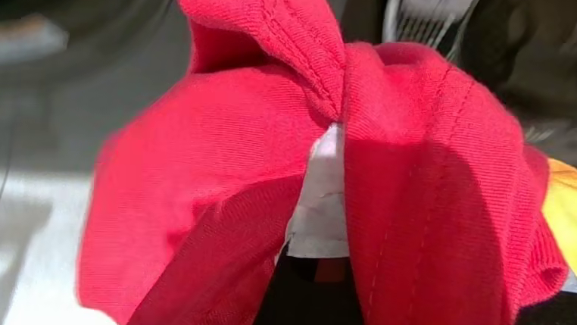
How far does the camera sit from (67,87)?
58.3cm

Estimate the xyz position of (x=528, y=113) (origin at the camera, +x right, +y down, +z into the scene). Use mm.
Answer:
(284, -59, 548)

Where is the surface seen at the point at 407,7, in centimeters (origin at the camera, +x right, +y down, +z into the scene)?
(9.9, -12.9, 39.5)

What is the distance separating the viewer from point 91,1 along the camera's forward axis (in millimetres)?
486

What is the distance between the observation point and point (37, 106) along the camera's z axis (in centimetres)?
61.3

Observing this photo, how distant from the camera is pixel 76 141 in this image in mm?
688

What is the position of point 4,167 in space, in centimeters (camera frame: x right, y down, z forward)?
(-39.8, 0.5, 76.2)

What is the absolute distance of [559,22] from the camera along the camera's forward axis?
1.317ft

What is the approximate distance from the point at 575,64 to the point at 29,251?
84.5 centimetres

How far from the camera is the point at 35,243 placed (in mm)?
868

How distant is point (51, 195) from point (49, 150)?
0.560 feet

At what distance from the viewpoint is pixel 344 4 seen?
405 mm

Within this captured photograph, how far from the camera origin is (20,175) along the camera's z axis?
2.581ft

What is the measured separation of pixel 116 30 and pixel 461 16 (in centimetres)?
33.9

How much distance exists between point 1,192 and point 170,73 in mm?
487

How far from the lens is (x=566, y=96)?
50.9 cm
